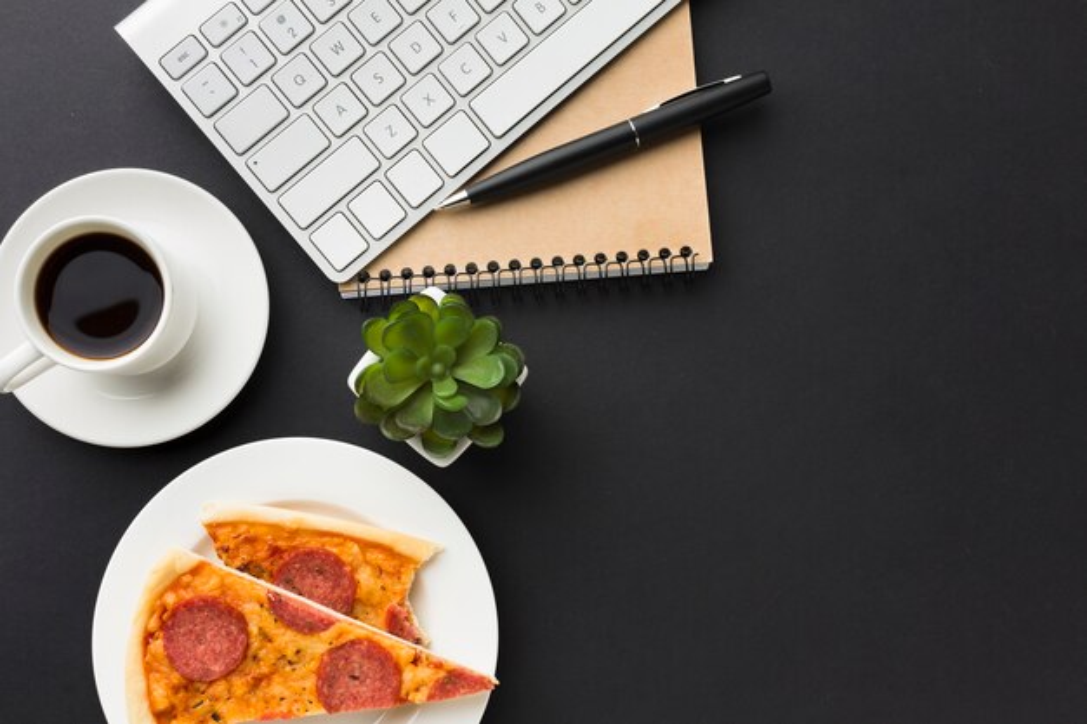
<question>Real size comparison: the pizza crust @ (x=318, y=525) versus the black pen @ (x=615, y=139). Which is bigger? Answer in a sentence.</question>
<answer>my pick is the black pen</answer>
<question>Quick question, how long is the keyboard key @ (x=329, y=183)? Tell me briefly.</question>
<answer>Roughly 3.9cm.</answer>
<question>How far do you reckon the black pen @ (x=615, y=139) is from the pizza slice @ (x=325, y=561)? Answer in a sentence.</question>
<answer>I'd say 19.6cm.</answer>
